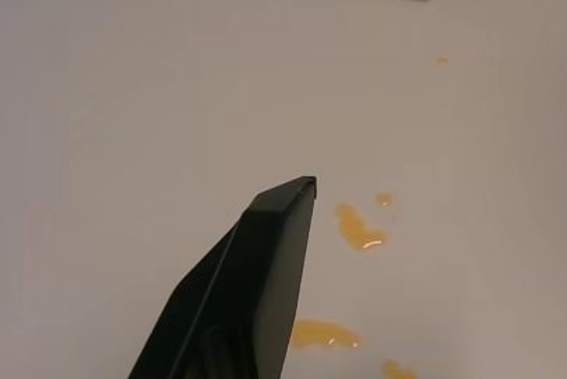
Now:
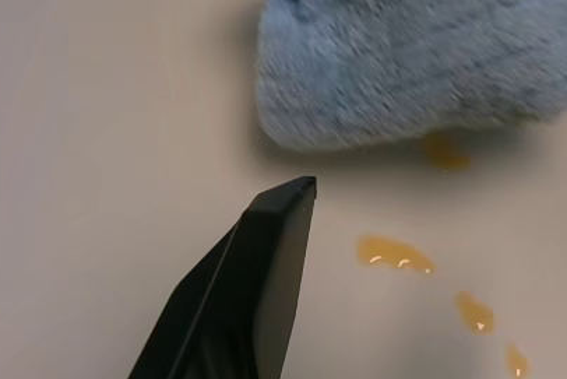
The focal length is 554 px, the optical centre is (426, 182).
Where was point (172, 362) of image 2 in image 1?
on the gripper
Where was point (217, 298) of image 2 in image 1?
on the gripper
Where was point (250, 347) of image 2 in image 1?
on the gripper
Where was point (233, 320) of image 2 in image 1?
on the gripper
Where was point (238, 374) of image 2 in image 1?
on the gripper
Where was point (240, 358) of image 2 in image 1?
on the gripper
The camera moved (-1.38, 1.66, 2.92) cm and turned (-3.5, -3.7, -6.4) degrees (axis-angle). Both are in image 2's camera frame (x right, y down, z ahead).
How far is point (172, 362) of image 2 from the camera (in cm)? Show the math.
Match in image 1: it moves with the camera, so can't triangulate
Estimated depth: about 7.0 cm
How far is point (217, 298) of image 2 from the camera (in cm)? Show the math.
Match in image 1: it moves with the camera, so can't triangulate
Estimated depth: about 8.1 cm
